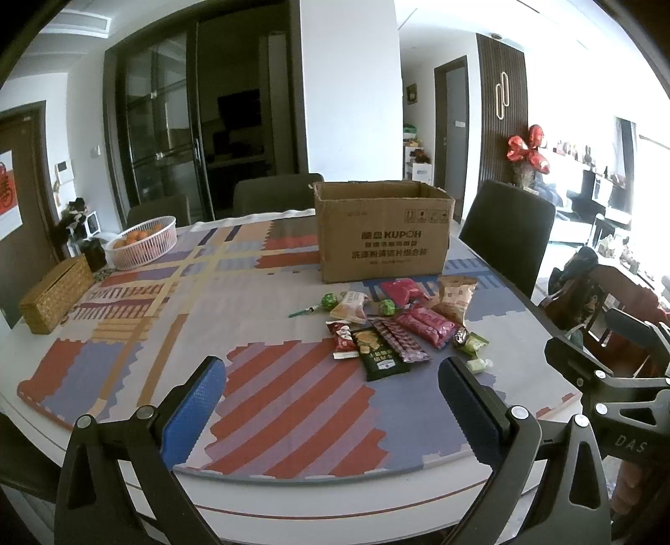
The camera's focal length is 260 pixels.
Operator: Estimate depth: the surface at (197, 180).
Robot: Somewhere near 154 centimeters.
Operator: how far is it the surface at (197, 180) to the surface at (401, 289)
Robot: The distance is about 174 centimeters.
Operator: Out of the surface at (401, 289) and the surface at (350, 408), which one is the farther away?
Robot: The surface at (401, 289), I'd say.
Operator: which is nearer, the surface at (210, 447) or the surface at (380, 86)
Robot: The surface at (210, 447) sits closer.
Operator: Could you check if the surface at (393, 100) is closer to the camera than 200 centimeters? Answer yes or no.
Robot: yes
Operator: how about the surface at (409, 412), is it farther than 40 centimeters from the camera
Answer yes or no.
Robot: no
